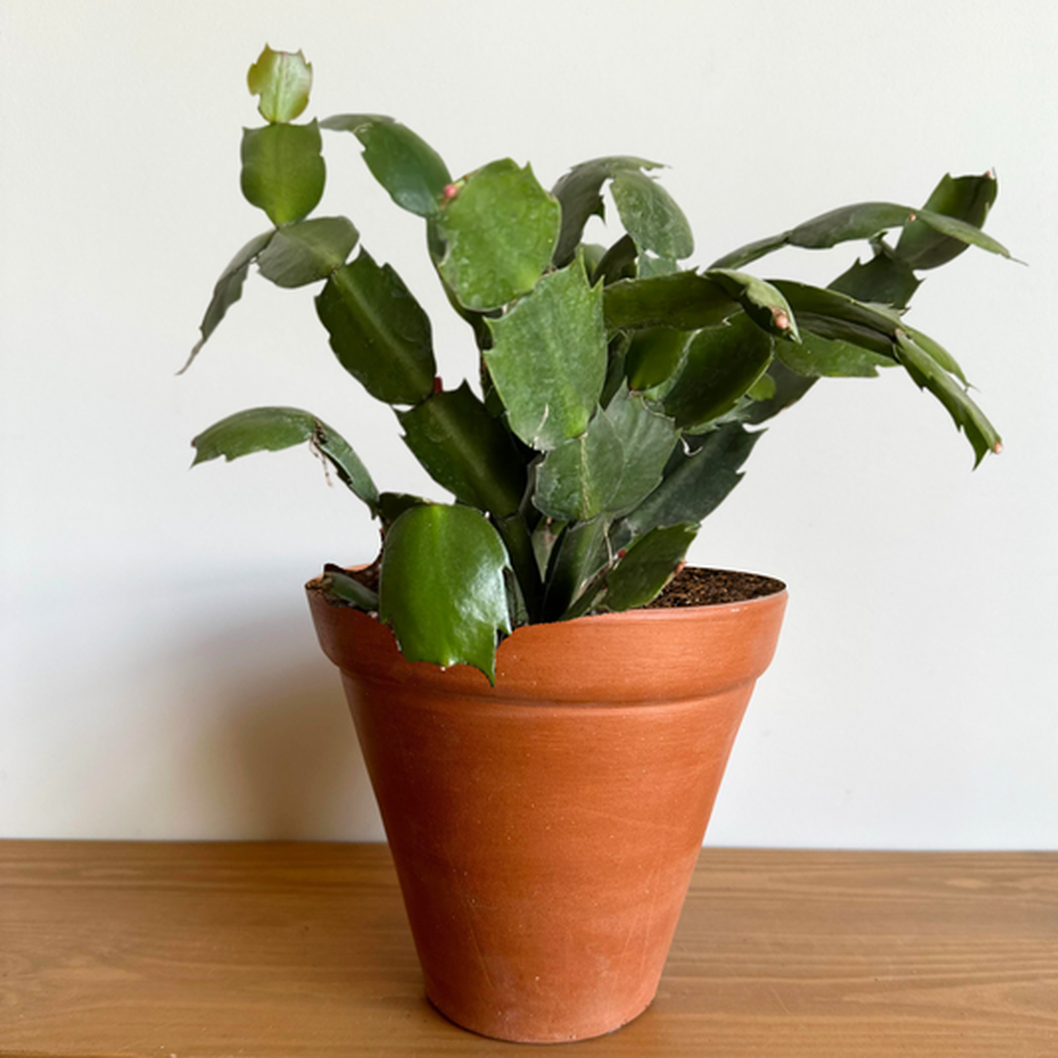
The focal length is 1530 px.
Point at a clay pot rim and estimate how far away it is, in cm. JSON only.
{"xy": [604, 618], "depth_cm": 40.6}
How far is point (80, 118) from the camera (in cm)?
59.7
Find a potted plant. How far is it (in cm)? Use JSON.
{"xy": [562, 532], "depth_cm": 42.2}
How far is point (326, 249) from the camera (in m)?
0.39
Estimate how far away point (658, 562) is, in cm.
39.7
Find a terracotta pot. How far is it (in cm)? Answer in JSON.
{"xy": [552, 802], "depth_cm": 41.9}
